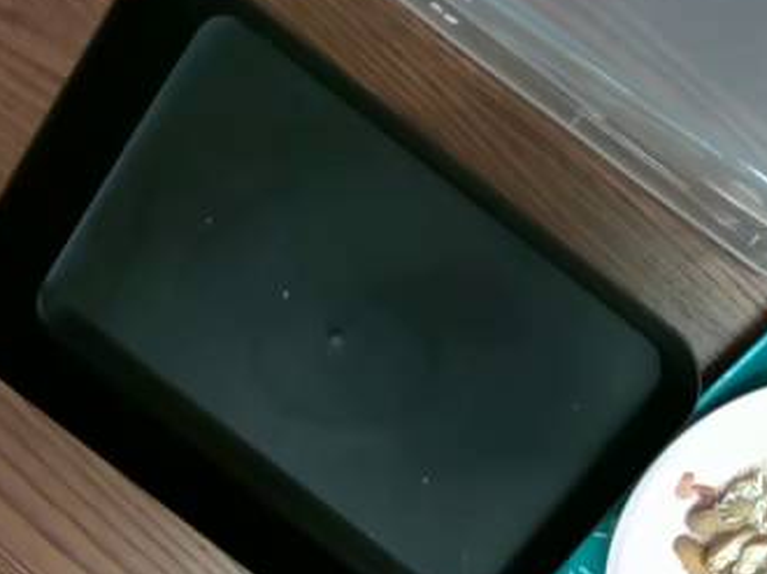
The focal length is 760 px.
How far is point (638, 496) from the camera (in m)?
0.312
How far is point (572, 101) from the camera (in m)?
0.309
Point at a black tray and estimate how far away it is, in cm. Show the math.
Position in the image: (312, 335)
Edge pixels: (44, 125), (576, 542)
Size in pixels = sqrt((576 - 44)^2 + (542 - 125)^2) = 676 px
Real size: about 27.3 cm
Distance from the camera = focal length * real size / size in pixels = 760 * 27.3 / 676 = 30.7 cm
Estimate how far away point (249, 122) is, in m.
0.322
